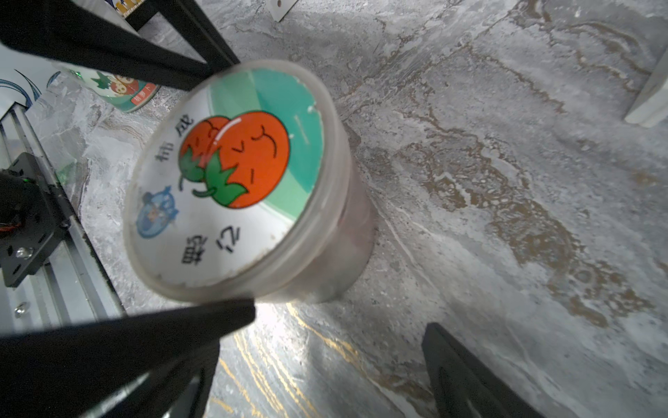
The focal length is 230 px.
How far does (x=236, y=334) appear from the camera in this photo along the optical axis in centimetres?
14.8

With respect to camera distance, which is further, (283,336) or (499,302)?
(283,336)

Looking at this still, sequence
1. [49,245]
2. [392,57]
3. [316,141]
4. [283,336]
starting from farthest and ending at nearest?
[49,245], [392,57], [283,336], [316,141]

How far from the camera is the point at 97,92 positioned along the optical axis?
0.26 meters

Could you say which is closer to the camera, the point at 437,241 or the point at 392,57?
the point at 437,241

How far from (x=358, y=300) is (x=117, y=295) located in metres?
0.20

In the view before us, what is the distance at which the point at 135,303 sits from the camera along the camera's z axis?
0.18m

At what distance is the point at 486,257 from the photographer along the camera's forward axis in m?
0.12

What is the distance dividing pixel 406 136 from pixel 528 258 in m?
0.09

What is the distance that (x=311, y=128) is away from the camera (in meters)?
0.07

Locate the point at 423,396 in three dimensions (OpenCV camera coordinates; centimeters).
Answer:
(4.7, 8.5, 11.1)

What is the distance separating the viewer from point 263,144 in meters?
0.08

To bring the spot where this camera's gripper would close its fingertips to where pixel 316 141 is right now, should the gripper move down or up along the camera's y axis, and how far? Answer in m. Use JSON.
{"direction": "up", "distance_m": 0.069}

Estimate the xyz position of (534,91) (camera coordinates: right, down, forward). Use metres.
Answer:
(0.131, -0.065, 0.145)

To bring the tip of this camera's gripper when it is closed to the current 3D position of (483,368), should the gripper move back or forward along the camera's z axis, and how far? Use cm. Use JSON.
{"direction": "back", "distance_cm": 2.6}

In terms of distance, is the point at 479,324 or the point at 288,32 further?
the point at 288,32

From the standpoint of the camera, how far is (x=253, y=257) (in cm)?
6.7

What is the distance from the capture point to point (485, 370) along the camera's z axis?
69 mm

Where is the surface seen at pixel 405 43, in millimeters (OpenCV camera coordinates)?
(66, -122, 190)

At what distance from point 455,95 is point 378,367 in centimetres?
16.5

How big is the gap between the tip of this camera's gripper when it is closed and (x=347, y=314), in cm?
4.1

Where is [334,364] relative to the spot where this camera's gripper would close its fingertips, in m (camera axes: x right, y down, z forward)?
(0.006, 0.030, 0.031)

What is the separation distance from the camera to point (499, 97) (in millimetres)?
151

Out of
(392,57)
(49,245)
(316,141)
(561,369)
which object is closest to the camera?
(316,141)

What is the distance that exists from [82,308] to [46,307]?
4.8 centimetres

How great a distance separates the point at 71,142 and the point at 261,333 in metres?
0.37

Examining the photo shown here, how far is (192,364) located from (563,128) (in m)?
0.21
